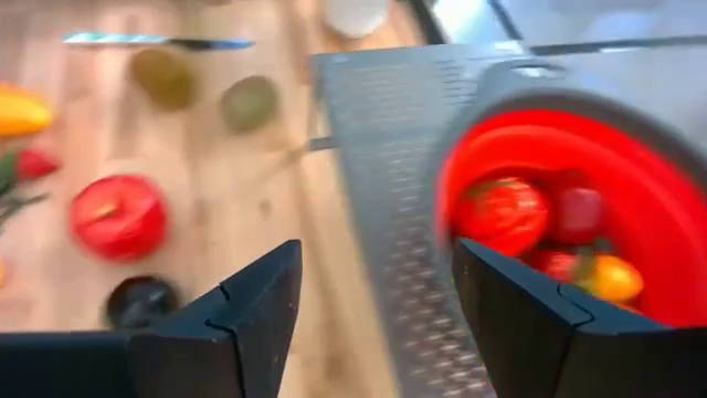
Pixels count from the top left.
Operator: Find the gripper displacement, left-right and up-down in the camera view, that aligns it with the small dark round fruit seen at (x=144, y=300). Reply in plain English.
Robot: Needs 18.1 centimeters to the left and 12.5 centimeters down to point at the small dark round fruit seen at (x=144, y=300).
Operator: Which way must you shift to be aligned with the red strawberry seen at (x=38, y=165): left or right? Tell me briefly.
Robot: left
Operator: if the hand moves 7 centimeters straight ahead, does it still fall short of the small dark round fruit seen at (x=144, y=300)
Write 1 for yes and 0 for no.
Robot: 1
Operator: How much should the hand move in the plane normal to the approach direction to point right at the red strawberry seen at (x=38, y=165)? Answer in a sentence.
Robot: To center the red strawberry seen at (x=38, y=165) on the tool axis, the gripper moves 32.5 centimeters to the left and 3.9 centimeters down.
